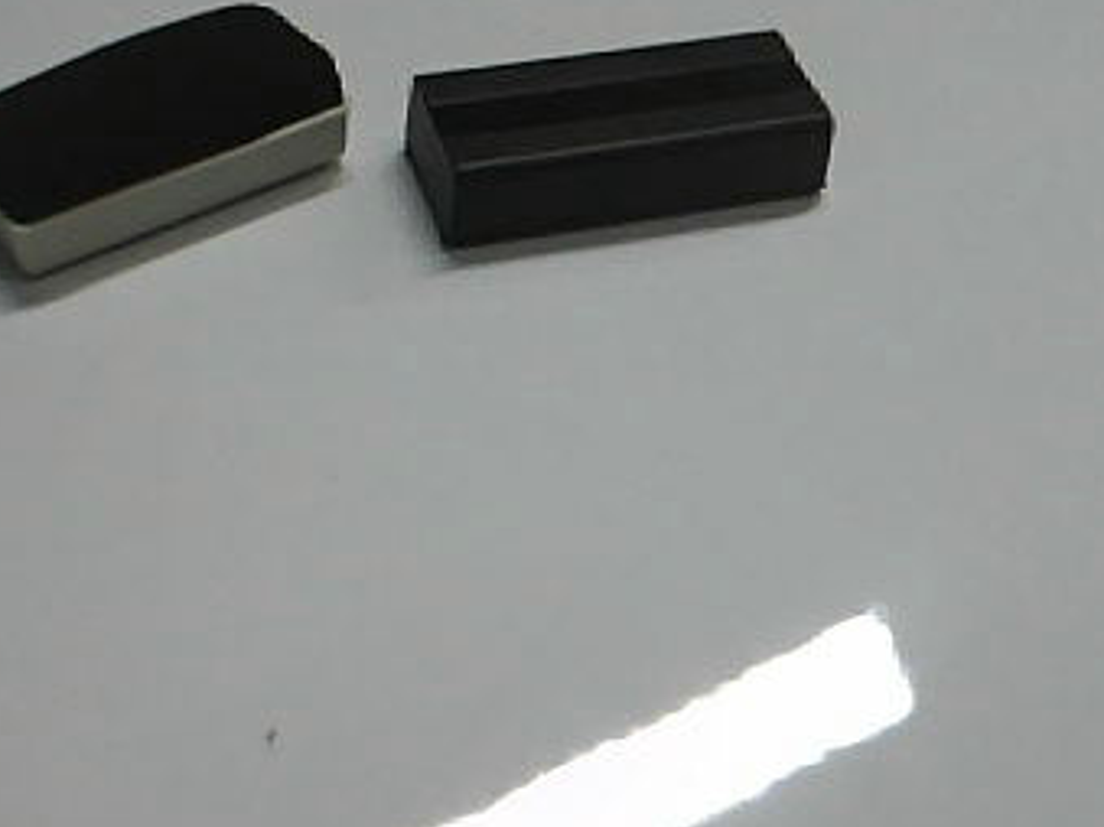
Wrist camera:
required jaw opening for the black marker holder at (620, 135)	5.4 cm
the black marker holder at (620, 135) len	12.7 cm
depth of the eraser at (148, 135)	47.4 cm
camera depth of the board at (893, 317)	47.8 cm
